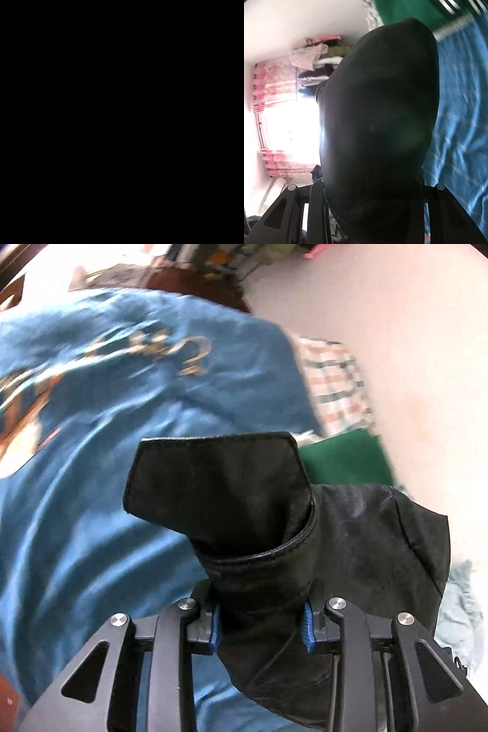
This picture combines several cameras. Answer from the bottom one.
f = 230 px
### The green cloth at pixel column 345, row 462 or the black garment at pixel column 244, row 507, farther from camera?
I think the green cloth.

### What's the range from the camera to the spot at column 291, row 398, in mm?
That's 575 millimetres.

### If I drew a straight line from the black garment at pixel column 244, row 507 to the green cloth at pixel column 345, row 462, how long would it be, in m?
It's about 0.45 metres.

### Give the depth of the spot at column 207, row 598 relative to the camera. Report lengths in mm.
Somewhere near 84 millimetres.

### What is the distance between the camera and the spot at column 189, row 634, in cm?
7 centimetres or so.

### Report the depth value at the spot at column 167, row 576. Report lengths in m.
Maybe 0.28 metres.

